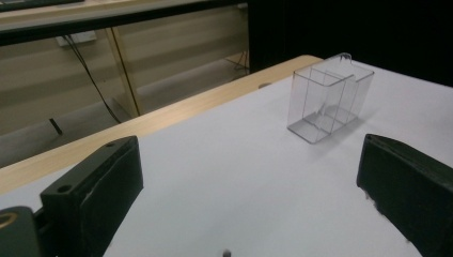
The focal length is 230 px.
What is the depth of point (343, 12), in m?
0.90
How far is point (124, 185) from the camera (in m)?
0.08
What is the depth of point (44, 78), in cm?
113.8
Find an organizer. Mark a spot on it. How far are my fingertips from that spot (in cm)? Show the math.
Where the fingertips would meet: at (246, 144), depth ≈ 11.4 cm
Organizer: at (325, 110), depth ≈ 32.4 cm
Ahead = object depth − fingertip depth = 32.4 − 11.4 = 21.0 cm
Right of the fingertips ≈ 12.8 cm
Down from the fingertips ≈ -3.3 cm
Straight-line distance = √(ahead² + right² + down²) = √(21.0² + 12.8² + (-3.3)²) = 24.8 cm
